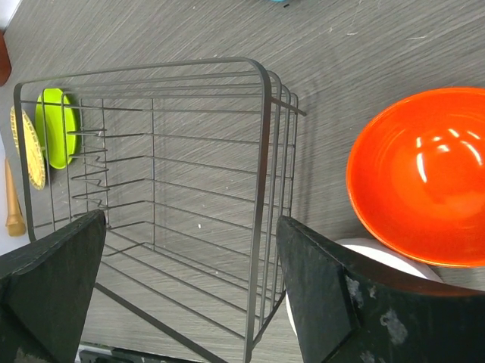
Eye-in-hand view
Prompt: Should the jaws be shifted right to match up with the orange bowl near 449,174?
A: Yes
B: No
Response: A

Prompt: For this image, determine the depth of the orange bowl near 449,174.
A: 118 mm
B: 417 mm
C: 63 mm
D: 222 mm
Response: D

